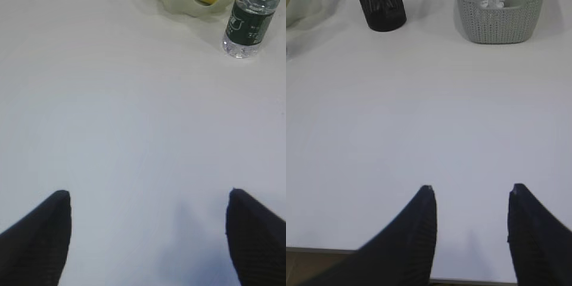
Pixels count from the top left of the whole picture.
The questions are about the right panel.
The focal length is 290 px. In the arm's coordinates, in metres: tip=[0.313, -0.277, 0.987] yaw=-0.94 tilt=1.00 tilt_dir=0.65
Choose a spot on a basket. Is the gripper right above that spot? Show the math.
Basket: at (499, 24)
Going straight down, the gripper lands at: (475, 272)
Error right in the image ≈ 0.050 m
Error up in the image ≈ 0.379 m
Image right, in the arm's axes = (cos(yaw), sin(yaw)) = (cos(-0.94), sin(-0.94)) = (0.590, -0.808)
Image up, in the arm's axes = (-sin(yaw), cos(yaw)) = (0.808, 0.590)
Move = error right · image right + error up · image up = 0.050 · (0.590, -0.808) + 0.379 · (0.808, 0.590) = (0.336, 0.183) m
Target = tip + move = (0.313, -0.277) + (0.336, 0.183) = (0.649, -0.094) m
Distance to move = √(0.336² + 0.183²) = 0.383 m
Lined up (within 0.02 m)? 0.383 ≥ 0.02, so no
